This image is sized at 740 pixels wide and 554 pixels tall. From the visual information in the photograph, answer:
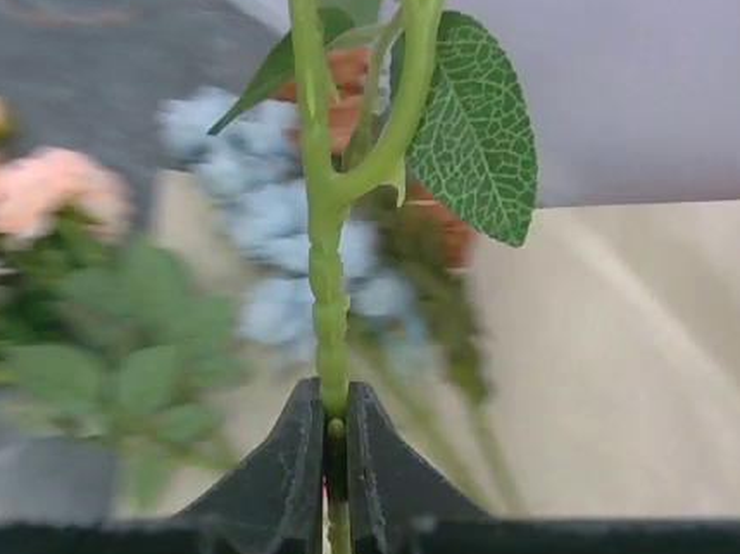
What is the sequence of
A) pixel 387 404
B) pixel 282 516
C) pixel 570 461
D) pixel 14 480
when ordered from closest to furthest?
1. pixel 282 516
2. pixel 14 480
3. pixel 387 404
4. pixel 570 461

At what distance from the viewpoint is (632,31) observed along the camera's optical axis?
0.42 m

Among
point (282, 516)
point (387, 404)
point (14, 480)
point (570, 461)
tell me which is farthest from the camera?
point (570, 461)

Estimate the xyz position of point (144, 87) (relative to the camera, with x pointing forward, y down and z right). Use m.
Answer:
(0.476, -0.134, -0.160)

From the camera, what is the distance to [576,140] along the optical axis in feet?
1.66

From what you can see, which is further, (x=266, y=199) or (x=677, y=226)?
(x=677, y=226)

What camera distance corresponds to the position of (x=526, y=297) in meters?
0.49

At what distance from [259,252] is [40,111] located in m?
0.19

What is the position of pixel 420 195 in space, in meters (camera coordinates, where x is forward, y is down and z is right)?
(0.413, -0.049, 0.030)

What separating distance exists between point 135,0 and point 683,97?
1.289ft

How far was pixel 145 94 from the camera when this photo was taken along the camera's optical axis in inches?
18.66

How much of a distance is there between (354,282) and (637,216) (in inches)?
8.72

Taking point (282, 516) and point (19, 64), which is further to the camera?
point (19, 64)

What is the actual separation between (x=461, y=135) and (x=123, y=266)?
0.29 metres

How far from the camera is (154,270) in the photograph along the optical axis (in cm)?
37.7

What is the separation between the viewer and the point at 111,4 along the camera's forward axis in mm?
497

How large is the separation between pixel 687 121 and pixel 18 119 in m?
0.44

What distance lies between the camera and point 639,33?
423 millimetres

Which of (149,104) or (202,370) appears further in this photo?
(149,104)

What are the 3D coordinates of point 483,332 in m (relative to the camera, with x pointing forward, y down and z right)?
(0.466, 0.038, 0.078)

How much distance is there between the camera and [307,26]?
0.331ft

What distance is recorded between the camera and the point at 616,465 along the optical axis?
0.45 metres

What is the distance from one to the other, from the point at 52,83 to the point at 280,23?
178mm
